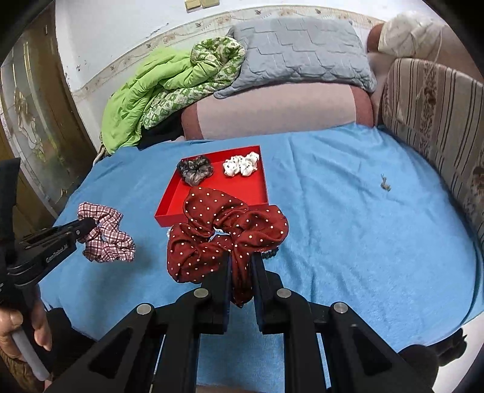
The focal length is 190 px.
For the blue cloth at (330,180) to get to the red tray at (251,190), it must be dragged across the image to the left.
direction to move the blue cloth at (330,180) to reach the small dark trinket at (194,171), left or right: left
